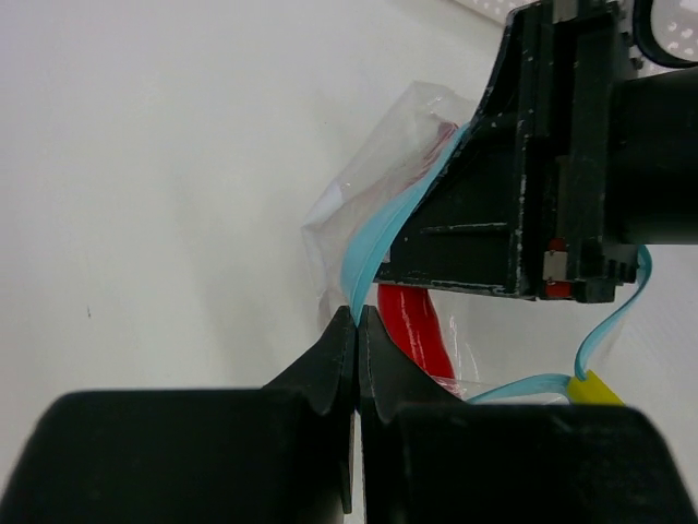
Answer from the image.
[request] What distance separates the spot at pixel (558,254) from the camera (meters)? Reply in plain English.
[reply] The camera sees the spot at pixel (558,254) at a depth of 0.133 m.
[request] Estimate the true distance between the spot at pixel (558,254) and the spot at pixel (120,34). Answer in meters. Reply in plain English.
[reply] The spot at pixel (558,254) and the spot at pixel (120,34) are 0.401 m apart.
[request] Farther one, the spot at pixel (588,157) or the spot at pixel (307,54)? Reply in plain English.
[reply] Of the two, the spot at pixel (588,157) and the spot at pixel (307,54), the farther is the spot at pixel (307,54).
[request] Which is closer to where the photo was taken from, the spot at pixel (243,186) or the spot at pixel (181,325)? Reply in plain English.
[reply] Of the spot at pixel (243,186) and the spot at pixel (181,325), the one in front from the camera's view is the spot at pixel (181,325).
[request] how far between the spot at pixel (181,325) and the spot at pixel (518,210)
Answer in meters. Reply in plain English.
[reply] The direct distance between the spot at pixel (181,325) and the spot at pixel (518,210) works out to 0.214 m.
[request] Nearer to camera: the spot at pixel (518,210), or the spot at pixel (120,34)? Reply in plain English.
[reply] Between the spot at pixel (518,210) and the spot at pixel (120,34), the one closer to the camera is the spot at pixel (518,210).
